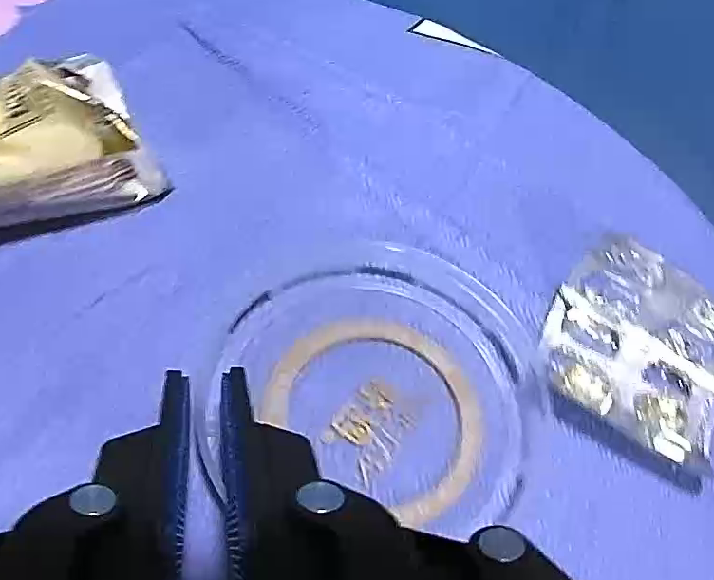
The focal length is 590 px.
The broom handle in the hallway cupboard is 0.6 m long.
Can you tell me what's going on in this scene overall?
A black gripper with two ridged fingers is poised at the edge of a round, transparent dish or lid with a tan ring and gold markings. A yellowish packet lies at the upper left and a shiny silvery pack with rounded bumps sits at the right. Everything rests on a blue-purple surface with a curved edge.
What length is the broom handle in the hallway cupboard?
0.6 m
Find the distance between the surface at (67, 346) and the camera. [centimetres] No need to be exact. Return JSON.
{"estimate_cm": 13}
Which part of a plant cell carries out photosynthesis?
The chloroplast
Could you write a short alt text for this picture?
A black two-fingered gripper reaches over a blue-purple surface holding a few packaging-like items.
Tell me whether the surface at (357, 120) is closer to the camera than the surface at (248, 250). Return JSON.
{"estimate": false}
Is the yellowish crumpled wrapper @ (33, 155) farther from the camera than the surface at (486, 410), or is it the other way around? Return JSON.
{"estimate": "surface at (486, 410)"}
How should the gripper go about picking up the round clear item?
Pinch it gently by its rim, since clear material like that may be slippery or crack if squeezed hard.
